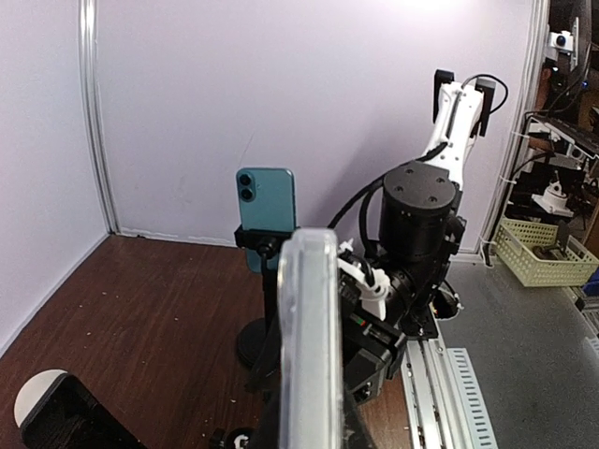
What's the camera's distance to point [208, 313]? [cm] 53.7 cm
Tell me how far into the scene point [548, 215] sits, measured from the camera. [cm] 101.2 cm
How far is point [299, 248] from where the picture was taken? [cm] 7.1 cm
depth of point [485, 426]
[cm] 34.9 cm
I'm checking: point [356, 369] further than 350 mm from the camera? nope
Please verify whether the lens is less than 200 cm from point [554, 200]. yep
